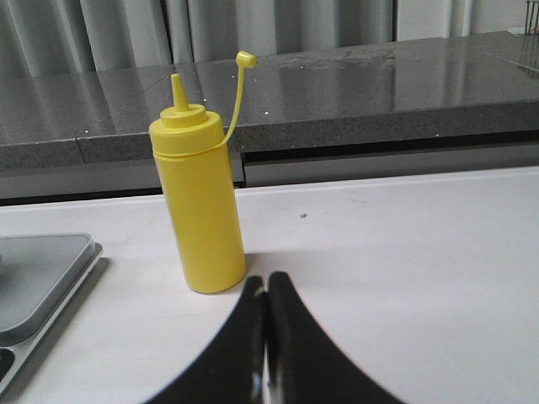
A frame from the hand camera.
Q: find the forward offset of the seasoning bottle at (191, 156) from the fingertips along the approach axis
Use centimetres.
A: 23cm
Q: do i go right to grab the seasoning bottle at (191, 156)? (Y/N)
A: N
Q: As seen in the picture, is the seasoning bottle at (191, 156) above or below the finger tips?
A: above
